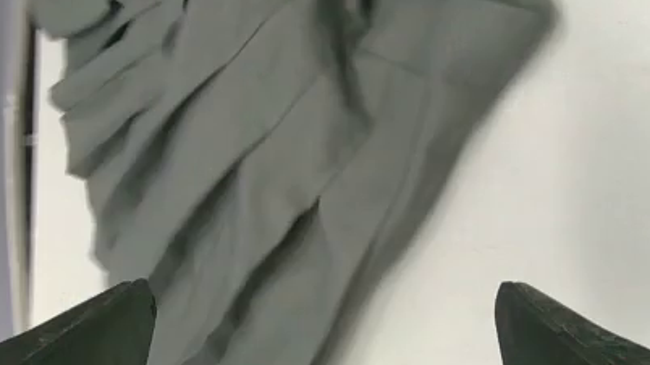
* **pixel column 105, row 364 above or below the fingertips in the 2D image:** below
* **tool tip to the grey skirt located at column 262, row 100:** 24 centimeters
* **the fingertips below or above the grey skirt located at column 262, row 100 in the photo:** below
